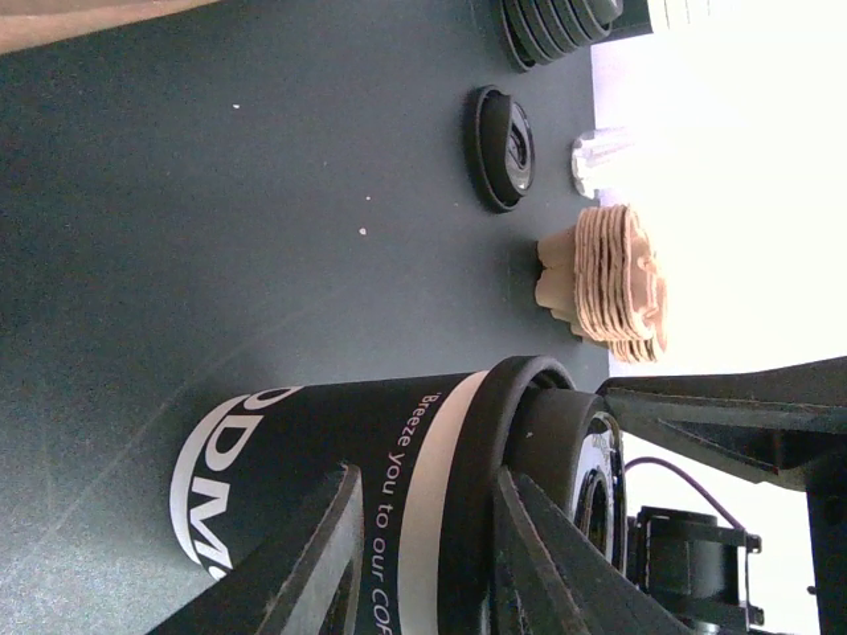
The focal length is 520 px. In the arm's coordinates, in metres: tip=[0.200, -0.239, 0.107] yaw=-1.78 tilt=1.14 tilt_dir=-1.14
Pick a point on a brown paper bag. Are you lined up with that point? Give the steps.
Brown paper bag: at (31, 23)
Going straight down, the gripper lands at: (125, 458)
Offset right in the picture ≈ -0.035 m
Offset up in the picture ≈ 0.110 m
Picture right, in the arm's axes = (cos(yaw), sin(yaw)) = (cos(-1.78), sin(-1.78)) = (-0.208, -0.978)
Picture up, in the arm's axes = (-sin(yaw), cos(yaw)) = (0.978, -0.208)
Move = offset right * picture right + offset up * picture up = -0.035 * (-0.208, -0.978) + 0.110 * (0.978, -0.208) = (0.115, 0.011) m
New position = tip + move = (0.200, -0.239) + (0.115, 0.011) = (0.315, -0.228) m
Distance to move = sqrt(0.115^2 + 0.011^2) = 0.116 m
Lined up (within 0.02 m)? 0.116 >= 0.02, so no
